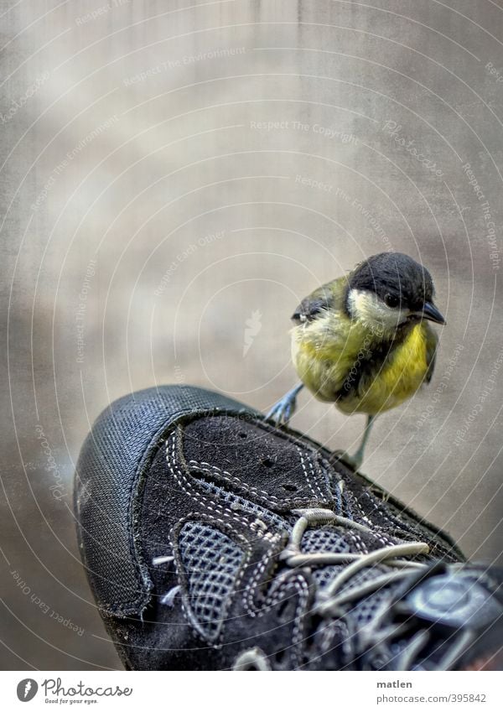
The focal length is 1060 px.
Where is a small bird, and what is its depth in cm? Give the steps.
Location: (365, 340)
Opposite edges: (279, 423), (415, 261)
Size in the image = √((415 - 279)² + (423 - 261)²) = 212 px
Real size ≈ 8.0 cm
Depth = focal length · real size / size in the image = 1060 · 8.0 / 212 = 40.0 cm
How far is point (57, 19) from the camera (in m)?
0.41
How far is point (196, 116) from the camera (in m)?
0.43
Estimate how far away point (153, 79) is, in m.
0.43
